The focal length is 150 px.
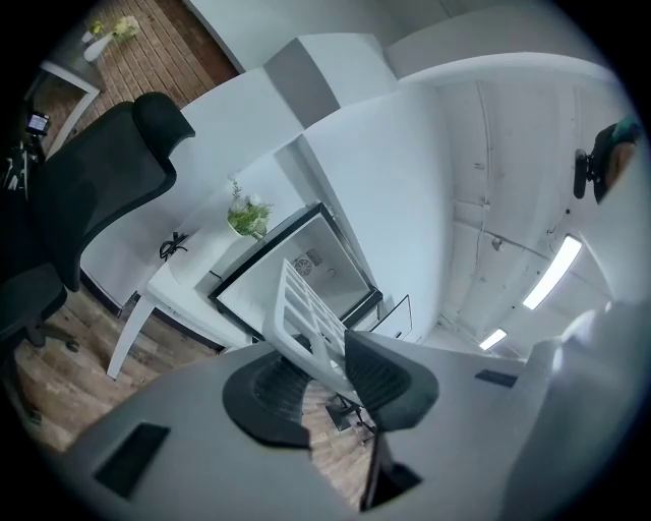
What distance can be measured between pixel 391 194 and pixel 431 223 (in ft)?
2.590

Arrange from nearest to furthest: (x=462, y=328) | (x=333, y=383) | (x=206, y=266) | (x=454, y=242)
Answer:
1. (x=333, y=383)
2. (x=206, y=266)
3. (x=454, y=242)
4. (x=462, y=328)

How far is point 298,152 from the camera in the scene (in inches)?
30.05

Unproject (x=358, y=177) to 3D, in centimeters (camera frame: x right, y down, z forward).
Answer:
(19.6, -48.9, 86.0)

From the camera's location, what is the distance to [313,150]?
2.235ft

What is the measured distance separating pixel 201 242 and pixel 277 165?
60.2 cm

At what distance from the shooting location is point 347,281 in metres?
0.713

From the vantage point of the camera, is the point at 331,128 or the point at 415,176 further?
the point at 415,176

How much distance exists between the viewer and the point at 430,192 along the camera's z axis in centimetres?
125.5

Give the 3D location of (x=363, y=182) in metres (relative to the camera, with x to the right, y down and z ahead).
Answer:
(0.234, -0.472, 0.890)

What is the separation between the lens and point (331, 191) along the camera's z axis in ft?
2.804

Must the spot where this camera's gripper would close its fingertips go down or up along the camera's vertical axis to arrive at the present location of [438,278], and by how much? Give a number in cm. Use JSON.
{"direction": "down", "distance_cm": 27.5}

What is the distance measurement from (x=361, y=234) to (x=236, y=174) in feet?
2.707

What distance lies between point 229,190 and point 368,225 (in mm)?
873

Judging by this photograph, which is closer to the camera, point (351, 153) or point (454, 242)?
point (351, 153)

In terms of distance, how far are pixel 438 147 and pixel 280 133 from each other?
1486mm

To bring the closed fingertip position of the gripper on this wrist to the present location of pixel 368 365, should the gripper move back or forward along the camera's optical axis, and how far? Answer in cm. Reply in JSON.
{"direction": "back", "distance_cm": 3.1}

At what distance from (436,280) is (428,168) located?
1750 millimetres

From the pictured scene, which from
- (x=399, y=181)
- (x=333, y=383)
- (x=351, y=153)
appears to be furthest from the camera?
(x=399, y=181)

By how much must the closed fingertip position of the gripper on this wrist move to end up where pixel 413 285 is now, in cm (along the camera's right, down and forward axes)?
(108.9, 29.2, 165.3)

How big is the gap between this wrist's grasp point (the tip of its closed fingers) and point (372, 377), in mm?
43

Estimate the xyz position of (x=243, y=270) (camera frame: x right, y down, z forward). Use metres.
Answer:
(-0.234, 0.035, 0.405)

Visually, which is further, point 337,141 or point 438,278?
point 438,278

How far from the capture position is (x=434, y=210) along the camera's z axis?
1.395m

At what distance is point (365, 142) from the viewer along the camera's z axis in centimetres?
78.1

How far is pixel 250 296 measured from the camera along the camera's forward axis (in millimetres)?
586

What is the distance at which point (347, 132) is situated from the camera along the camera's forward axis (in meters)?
0.708
